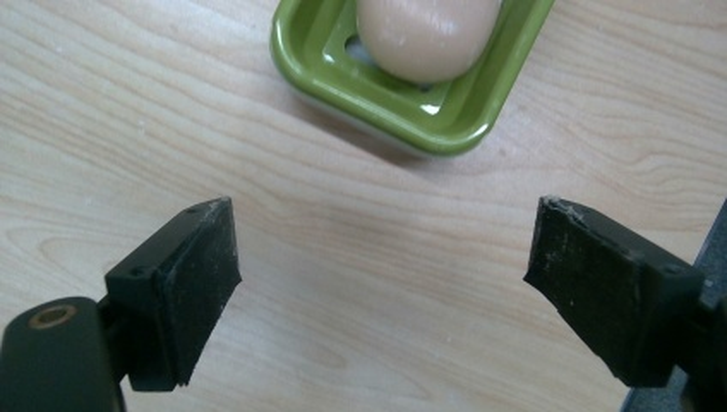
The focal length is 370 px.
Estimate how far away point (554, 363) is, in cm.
19.3
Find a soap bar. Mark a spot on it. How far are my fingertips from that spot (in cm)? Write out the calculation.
Where the fingertips would meet: at (392, 227), depth ≈ 11.2 cm
Soap bar: at (426, 36), depth ≈ 13.5 cm
Ahead = object depth - fingertip depth = 13.5 - 11.2 = 2.3 cm
Right of the fingertips ≈ 1.4 cm
Down from the fingertips ≈ -6.8 cm
Distance = √(ahead² + right² + down²) = √(2.3² + 1.4² + (-6.8)²) = 7.3 cm
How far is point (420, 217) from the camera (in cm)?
18.3
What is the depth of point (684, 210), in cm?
18.9
